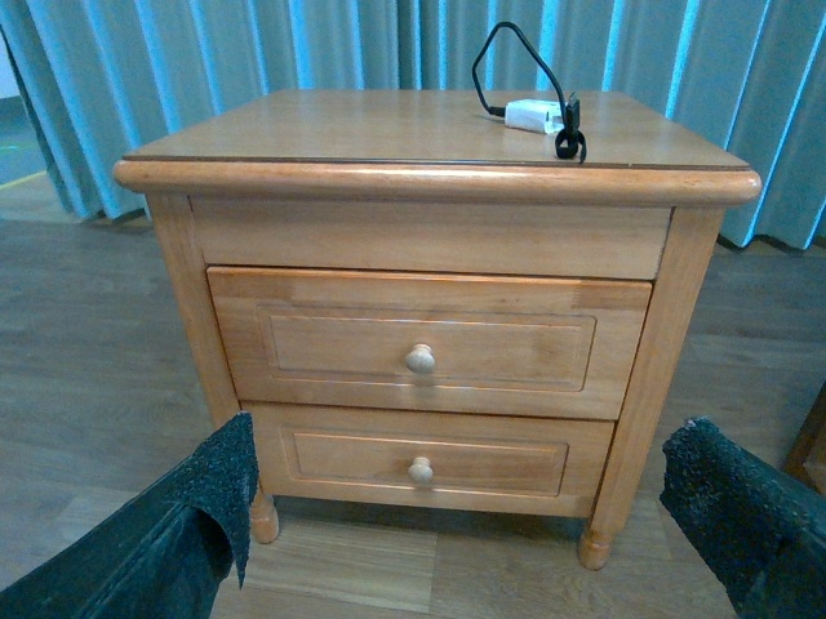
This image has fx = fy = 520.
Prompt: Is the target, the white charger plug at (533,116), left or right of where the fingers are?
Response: right

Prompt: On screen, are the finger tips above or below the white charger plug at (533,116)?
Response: below

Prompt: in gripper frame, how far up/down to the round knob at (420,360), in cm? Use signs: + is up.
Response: -19

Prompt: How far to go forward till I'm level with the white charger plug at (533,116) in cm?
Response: 41

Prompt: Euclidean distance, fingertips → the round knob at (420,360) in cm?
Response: 34

